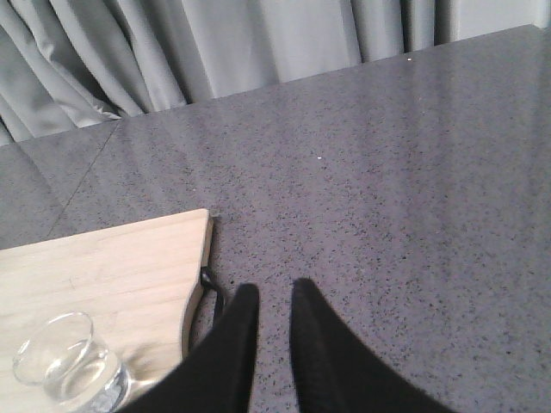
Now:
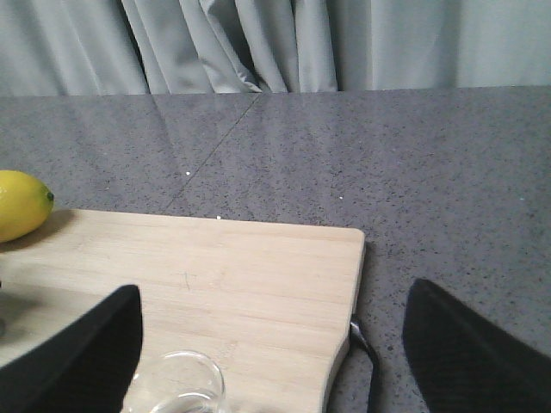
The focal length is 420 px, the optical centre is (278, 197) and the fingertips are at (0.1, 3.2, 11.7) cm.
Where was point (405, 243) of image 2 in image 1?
[241, 210]
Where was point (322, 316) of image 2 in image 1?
[179, 274]
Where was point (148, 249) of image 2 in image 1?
[35, 270]
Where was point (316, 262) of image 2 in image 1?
[173, 240]
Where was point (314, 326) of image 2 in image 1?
[173, 283]
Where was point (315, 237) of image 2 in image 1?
[171, 223]
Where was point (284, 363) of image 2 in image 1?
[153, 313]
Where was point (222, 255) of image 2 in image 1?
[98, 257]
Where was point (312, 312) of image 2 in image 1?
[171, 274]
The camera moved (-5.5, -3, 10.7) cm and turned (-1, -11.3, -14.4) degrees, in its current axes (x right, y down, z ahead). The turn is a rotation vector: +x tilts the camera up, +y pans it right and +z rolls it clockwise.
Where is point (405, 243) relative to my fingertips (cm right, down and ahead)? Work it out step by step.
In image 1: (241, 210)
Lens distortion: small
With the camera's turn undone = (241, 210) rotated by (1, 11.3, 14.4) degrees = (322, 204)
Disparity in x = 322 - 405 = -83 px
Pixels from centre = 322 - 278 = 44 px
Depth = (focal length * move right - pixels from centre * move ahead) / disparity = (420 * (-5.5) - 44 * 10.7) / (-83) = (-2310 - 470.8) / (-83) = -2780.8 / (-83) = 33.5 cm
Right of the camera = (x - centre x) * depth / focal length = (405 - 278) * 33.5 / 420 = 10.1 cm
Down from the camera = (y - centre y) * depth / focal length = (243 - 197) * 33.5 / 420 = 3.7 cm
From the fingertips = (right, down, depth) - fingertips = (10.1, 3.7, 33.5) - (0.1, 3.2, 11.7) = (10.0, 0.5, 21.8) cm
If I closed now, would that point be between the fingertips? no
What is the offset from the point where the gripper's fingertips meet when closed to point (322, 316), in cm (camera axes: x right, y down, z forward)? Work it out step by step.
In image 1: (179, 274)
Lens distortion: small
With the camera's turn undone = (179, 274) rotated by (1, 11.3, 14.4) degrees = (248, 248)
Disparity in x = 248 - 322 = -74 px
Pixels from centre = 248 - 278 = -30 px
Depth = (focal length * move right - pixels from centre * move ahead) / disparity = (420 * (-5.5) - (-30) * 10.7) / (-74) = (-2310 - (-321)) / (-74) = -1989 / (-74) = 26.9 cm
Right of the camera = (x - centre x) * depth / focal length = (322 - 278) * 26.9 / 420 = 2.8 cm
Down from the camera = (y - centre y) * depth / focal length = (316 - 197) * 26.9 / 420 = 7.6 cm
From the fingertips = (right, down, depth) - fingertips = (2.8, 7.6, 26.9) - (0.1, 3.2, 11.7) = (2.7, 4.4, 15.2) cm
If I closed now, would that point be between the fingertips? no
